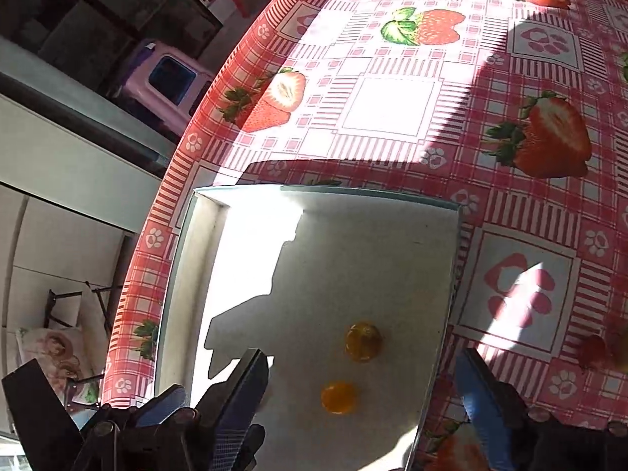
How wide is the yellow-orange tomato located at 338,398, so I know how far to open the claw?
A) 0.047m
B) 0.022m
B)
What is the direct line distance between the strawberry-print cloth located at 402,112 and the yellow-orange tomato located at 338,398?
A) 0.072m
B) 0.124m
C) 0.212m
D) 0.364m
C)
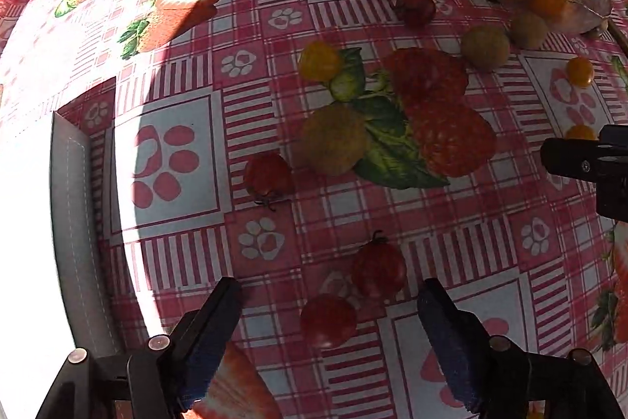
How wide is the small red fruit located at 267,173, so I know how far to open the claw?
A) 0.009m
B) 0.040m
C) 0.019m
C)
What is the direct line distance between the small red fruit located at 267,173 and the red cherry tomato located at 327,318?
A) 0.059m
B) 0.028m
A)
